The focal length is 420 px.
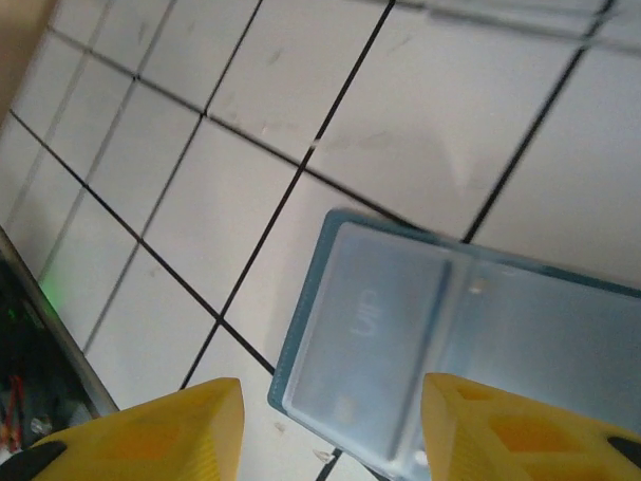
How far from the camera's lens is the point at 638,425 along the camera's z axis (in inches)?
5.24

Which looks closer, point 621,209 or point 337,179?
point 621,209

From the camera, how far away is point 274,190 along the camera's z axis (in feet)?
0.787

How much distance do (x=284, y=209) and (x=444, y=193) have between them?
3.48 inches

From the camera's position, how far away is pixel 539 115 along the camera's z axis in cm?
17.2

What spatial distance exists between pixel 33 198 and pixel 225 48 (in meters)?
0.254

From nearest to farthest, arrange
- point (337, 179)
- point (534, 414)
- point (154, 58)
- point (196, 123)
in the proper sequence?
point (534, 414) < point (337, 179) < point (196, 123) < point (154, 58)

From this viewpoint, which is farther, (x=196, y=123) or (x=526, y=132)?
(x=196, y=123)

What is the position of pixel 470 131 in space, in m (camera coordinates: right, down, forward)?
(0.067, -0.049, 0.186)

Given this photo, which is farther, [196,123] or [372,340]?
[196,123]

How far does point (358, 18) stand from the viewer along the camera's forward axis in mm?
231

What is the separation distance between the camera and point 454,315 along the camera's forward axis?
0.544 feet

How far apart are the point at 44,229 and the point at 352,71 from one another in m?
0.314

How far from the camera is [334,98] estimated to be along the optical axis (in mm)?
230

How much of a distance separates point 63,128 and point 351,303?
349mm

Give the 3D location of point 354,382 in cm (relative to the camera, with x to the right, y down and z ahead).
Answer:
(1.5, 6.2, 18.1)

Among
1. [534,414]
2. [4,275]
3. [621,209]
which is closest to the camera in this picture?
[534,414]

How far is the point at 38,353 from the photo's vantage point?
329 millimetres

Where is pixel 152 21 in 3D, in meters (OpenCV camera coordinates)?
(-0.139, -0.181, 0.343)

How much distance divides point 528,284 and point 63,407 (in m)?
0.321

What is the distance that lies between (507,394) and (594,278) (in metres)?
0.100

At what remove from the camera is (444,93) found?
7.73 inches

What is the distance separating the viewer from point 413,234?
189mm
